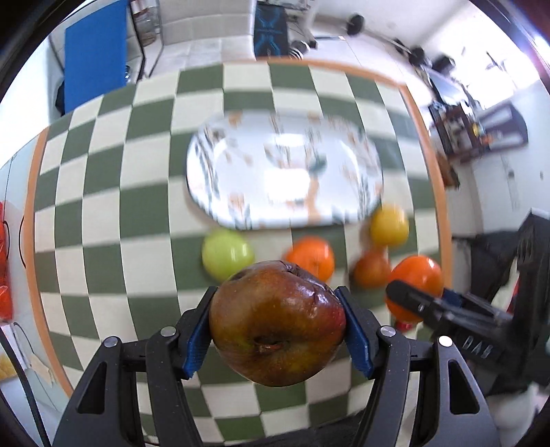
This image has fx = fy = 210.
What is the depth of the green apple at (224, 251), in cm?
23.6
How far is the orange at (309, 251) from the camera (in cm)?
25.6
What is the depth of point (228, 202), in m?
0.259
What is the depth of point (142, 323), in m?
0.234
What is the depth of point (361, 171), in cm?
29.8
